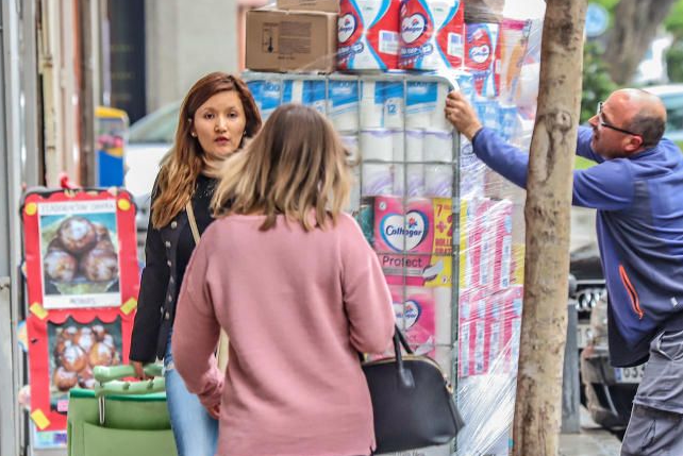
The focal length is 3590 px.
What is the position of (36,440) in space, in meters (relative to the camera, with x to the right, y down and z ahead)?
(-1.49, 1.04, 17.50)

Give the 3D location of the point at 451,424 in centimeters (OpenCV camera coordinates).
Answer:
(30, 53, 964)

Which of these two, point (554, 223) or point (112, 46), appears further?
point (112, 46)

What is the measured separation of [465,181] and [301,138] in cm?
311

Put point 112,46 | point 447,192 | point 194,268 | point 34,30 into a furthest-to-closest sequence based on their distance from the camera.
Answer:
point 112,46
point 34,30
point 447,192
point 194,268

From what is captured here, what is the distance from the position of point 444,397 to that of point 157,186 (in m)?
2.47

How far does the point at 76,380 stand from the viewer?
1746 centimetres

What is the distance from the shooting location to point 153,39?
204 ft

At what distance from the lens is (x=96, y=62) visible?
36767 millimetres

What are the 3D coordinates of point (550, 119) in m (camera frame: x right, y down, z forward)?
(0.57, -0.29, 9.74)

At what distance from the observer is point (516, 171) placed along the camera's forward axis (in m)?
11.5

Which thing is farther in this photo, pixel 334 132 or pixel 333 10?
pixel 333 10

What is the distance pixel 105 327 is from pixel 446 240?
5.52 meters

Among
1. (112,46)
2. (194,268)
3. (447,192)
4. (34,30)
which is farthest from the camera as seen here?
(112,46)

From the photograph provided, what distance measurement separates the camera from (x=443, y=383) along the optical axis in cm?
966

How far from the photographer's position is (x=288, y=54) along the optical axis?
12.4m

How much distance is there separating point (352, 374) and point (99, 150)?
25797 mm

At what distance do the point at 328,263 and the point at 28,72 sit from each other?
1223cm

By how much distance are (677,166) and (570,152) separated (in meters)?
3.07

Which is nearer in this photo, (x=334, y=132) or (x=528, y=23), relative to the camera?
(x=334, y=132)

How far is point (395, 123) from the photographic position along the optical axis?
40.0ft

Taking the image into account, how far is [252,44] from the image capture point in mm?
12544

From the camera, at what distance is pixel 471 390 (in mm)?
12475
